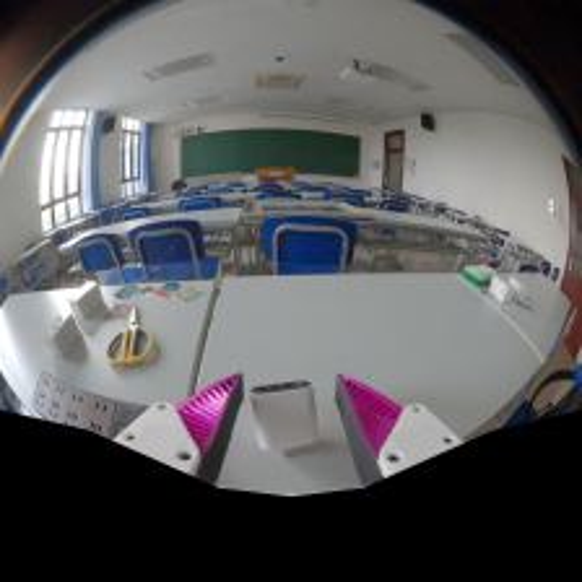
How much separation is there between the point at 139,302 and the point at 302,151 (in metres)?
7.209

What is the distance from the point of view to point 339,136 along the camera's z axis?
6007 mm

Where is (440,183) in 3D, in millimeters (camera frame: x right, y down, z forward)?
(3398, -2439, 3903)

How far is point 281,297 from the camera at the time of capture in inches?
15.31

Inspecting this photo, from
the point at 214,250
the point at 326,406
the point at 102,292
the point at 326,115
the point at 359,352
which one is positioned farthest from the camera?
the point at 326,115

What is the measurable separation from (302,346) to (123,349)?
25.0 cm

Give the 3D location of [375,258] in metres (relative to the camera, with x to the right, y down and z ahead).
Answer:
(0.930, -0.350, 2.387)

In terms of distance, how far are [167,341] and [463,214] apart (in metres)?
4.953

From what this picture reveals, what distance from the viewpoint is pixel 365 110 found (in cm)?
448.5

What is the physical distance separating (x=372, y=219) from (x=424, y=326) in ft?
2.826

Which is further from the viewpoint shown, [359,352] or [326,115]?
[326,115]

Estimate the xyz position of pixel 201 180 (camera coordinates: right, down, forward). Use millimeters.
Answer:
(-2712, -3300, 5896)

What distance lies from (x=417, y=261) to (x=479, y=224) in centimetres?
145.2

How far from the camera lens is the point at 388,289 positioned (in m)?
0.426

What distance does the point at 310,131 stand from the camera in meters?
5.796

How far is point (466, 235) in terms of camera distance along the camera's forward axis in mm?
1186

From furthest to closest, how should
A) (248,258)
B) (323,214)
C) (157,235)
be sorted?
(248,258) > (323,214) > (157,235)

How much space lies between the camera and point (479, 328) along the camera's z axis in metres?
0.304

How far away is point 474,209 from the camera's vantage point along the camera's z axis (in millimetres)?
3111

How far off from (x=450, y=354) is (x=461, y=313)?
145mm

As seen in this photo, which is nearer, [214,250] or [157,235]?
[157,235]

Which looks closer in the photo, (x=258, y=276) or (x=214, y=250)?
(x=258, y=276)

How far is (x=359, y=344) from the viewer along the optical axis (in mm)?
289
